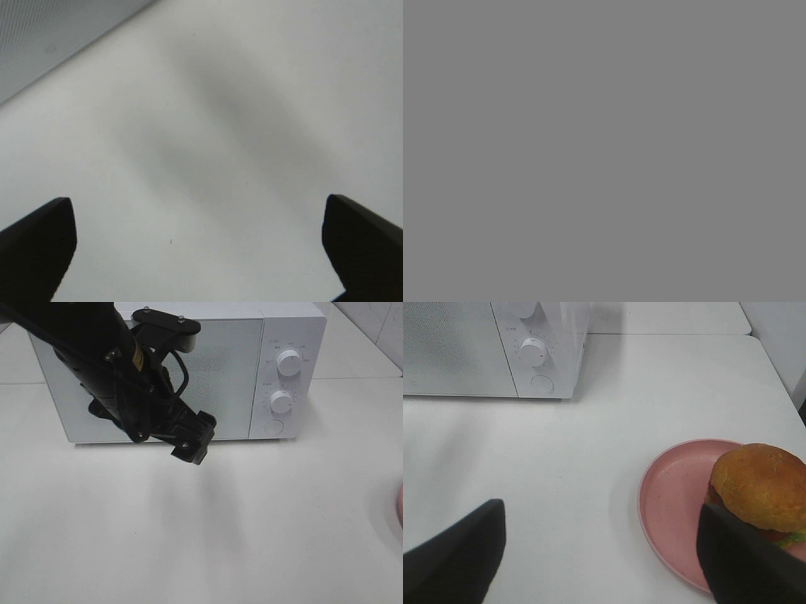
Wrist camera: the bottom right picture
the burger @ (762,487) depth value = 27.9 cm
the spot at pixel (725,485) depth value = 31.2 cm
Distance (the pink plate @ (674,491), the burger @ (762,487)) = 13.2 cm
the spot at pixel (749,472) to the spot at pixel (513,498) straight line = 28.1 cm
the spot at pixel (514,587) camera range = 33.4 cm
